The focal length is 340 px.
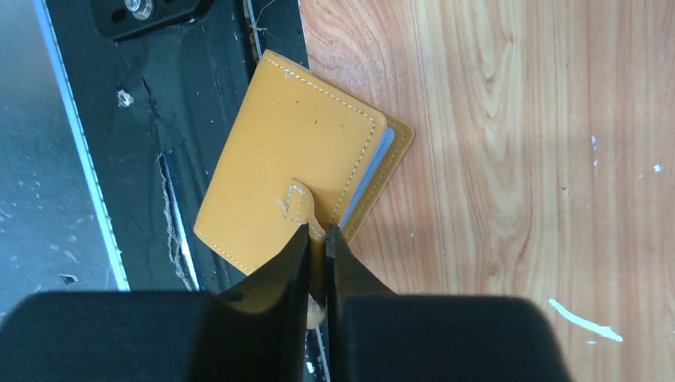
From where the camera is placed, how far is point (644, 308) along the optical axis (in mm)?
148

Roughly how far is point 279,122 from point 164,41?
0.089 meters

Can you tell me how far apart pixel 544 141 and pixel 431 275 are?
0.080m

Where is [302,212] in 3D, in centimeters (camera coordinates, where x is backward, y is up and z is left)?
(-15.3, -1.0, 1.4)

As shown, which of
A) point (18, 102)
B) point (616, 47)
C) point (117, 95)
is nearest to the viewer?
point (616, 47)

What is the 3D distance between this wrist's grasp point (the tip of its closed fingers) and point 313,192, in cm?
1.9

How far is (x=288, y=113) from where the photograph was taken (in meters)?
0.151

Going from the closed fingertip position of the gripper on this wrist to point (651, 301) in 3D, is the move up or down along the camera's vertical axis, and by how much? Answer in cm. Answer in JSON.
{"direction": "down", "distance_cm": 2.9}

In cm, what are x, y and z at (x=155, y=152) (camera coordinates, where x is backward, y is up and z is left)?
(-19.8, 2.1, 10.4)

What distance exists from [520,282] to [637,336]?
52 mm

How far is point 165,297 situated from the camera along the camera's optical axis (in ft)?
0.111

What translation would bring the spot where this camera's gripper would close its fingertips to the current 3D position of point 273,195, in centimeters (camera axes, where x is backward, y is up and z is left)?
(-1.1, 1.7, 2.2)

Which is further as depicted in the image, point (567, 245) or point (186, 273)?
point (186, 273)

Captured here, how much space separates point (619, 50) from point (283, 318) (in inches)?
6.33

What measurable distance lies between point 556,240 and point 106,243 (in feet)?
0.852

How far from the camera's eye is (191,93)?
0.613 feet

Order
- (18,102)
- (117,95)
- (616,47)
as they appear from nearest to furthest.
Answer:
(616,47) → (117,95) → (18,102)

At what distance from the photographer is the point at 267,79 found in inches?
5.97

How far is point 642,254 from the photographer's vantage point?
0.144 metres

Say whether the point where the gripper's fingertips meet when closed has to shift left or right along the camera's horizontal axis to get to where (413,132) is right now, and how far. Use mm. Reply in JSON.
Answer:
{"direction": "right", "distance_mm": 43}

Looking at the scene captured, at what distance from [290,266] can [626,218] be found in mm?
144

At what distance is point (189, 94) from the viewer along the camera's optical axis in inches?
7.37

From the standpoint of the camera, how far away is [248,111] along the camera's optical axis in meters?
0.158

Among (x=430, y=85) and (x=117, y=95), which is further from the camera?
(x=117, y=95)

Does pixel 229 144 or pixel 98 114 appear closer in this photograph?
pixel 229 144

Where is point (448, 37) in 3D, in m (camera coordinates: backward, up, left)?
(-0.149, 0.066, -0.050)

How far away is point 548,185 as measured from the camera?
0.149 m
